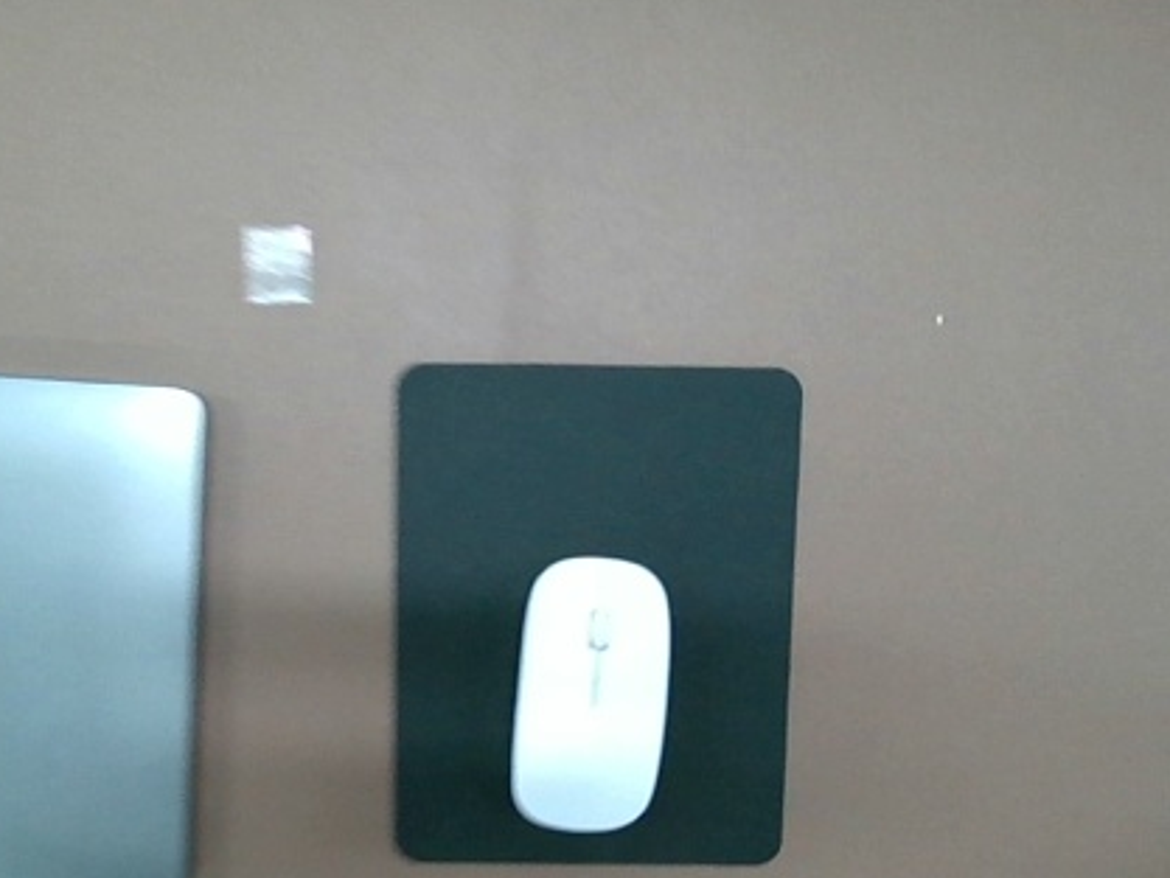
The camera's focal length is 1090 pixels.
How long is the white mouse near [587, 736] from one end to the other?
around 11.2 centimeters
How far should the jaws open to grab the white mouse near [587, 736]?
around 6.0 centimeters
